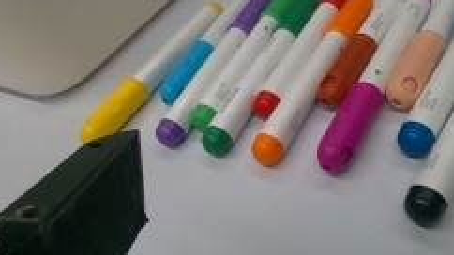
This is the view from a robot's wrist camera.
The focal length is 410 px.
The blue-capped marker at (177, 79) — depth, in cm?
24.0 cm.

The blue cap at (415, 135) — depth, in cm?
17.4 cm.

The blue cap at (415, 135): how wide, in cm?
1.5 cm.

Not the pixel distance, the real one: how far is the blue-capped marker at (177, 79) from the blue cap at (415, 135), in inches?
5.4 in.

